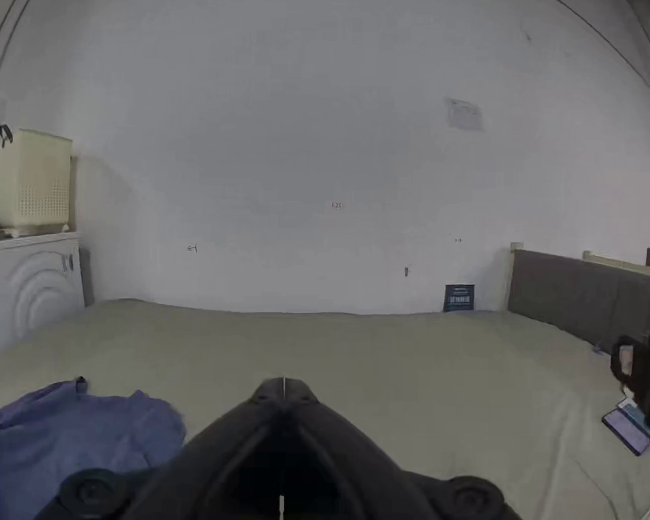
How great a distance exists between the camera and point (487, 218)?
4.090ft

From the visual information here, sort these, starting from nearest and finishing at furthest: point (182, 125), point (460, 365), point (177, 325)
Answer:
point (460, 365) < point (177, 325) < point (182, 125)

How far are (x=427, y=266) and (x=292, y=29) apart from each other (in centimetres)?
133.0

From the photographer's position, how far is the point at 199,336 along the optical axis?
0.805 metres

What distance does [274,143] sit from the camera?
1119 millimetres

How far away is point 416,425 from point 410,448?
69 mm

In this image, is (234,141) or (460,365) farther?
(234,141)

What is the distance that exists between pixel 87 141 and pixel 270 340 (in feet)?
4.646

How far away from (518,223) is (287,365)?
1371 mm

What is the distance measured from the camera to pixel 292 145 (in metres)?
1.127

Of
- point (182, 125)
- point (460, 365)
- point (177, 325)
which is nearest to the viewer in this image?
point (460, 365)

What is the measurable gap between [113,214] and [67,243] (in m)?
0.283

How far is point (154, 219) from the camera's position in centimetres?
110.4

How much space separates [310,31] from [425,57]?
592mm

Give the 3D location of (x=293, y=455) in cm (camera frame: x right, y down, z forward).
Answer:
(-0.9, 6.7, 7.9)

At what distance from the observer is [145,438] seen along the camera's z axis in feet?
1.090

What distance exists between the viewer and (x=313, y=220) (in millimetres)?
1173

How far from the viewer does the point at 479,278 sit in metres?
1.279

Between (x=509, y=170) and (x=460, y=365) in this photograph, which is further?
(x=509, y=170)

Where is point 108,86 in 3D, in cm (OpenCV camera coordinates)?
(-112.7, -97.0, 97.2)

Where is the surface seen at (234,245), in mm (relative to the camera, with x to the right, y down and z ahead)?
(-392, -64, 1153)

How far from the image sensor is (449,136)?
3.882ft

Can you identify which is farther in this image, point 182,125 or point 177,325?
point 182,125
